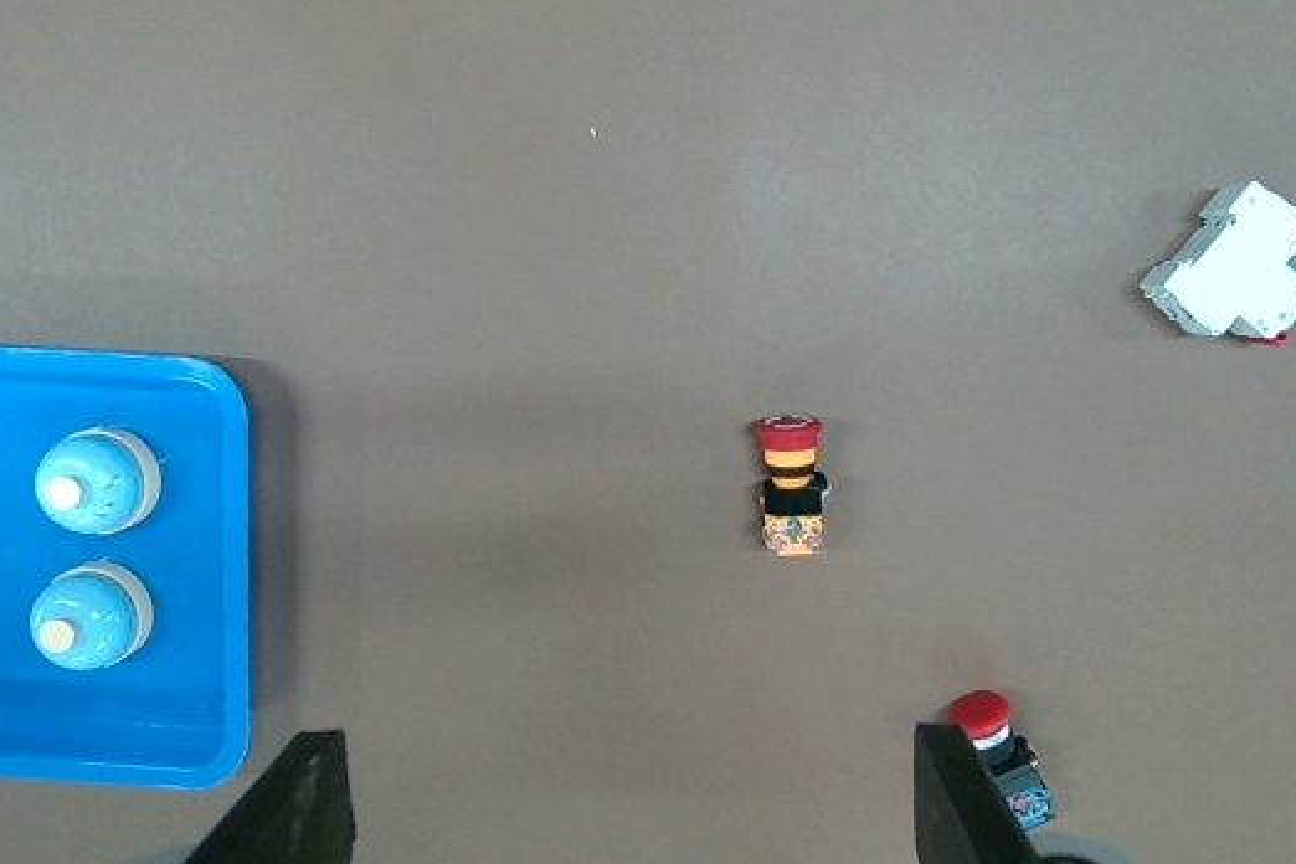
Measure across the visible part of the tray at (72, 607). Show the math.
Physical size ≈ 26.1 cm
Endpoints: (72, 351), (72, 778)
Apparent size = 778 − 351 = 427 px
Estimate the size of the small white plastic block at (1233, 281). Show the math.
Physical size ≈ 8.3 cm
Endpoints: (1192, 331), (1295, 209)
Apparent size = √((1295 − 1192)² + (331 − 209)²) = 160 px
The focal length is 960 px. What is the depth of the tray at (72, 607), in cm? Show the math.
Distance = focal length × physical size / apparent size = 960 × 26.1 / 427 = 58.7 cm
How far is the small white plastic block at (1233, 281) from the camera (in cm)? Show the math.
Distance = focal length × physical size / apparent size = 960 × 8.3 / 160 = 49.8 cm
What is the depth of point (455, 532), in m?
0.585
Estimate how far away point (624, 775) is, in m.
0.599
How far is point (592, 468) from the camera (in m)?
0.577
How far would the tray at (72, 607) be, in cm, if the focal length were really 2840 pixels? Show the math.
Distance = focal length × physical size / apparent size = 2840 × 26.1 / 427 = 173.6 cm
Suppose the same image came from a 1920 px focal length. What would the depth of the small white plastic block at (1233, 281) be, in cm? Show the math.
Distance = focal length × physical size / apparent size = 1920 × 8.3 / 160 = 99.6 cm
